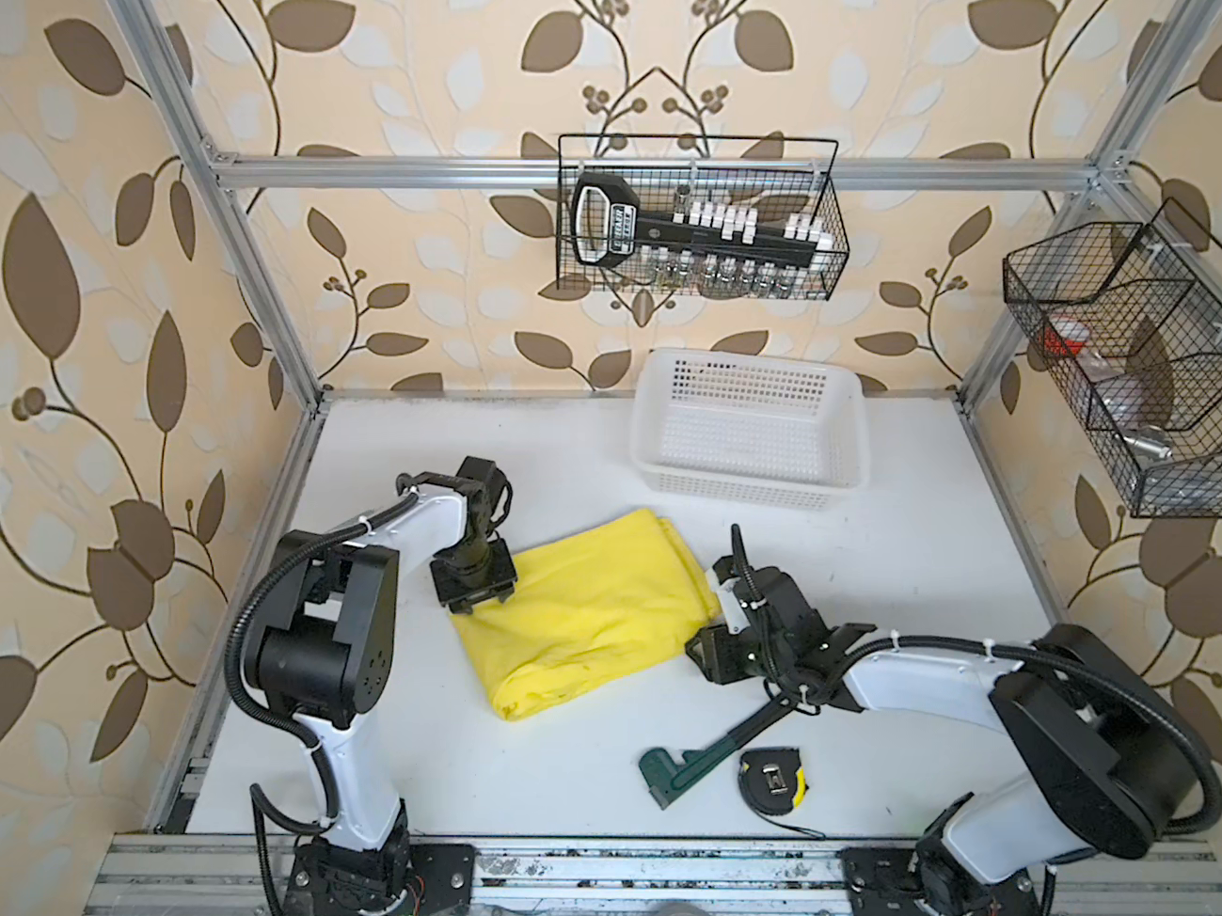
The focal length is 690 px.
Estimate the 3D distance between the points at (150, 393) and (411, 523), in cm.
46.0
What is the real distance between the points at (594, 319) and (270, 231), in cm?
50.2
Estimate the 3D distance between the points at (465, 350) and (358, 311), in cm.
18.1
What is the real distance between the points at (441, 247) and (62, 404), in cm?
52.8
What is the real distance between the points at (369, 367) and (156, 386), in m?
0.409
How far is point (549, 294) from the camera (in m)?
1.100
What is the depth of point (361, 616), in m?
0.513
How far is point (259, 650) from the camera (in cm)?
51.5
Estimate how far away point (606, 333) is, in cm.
116.0
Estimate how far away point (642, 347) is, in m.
1.188
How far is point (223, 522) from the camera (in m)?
1.005
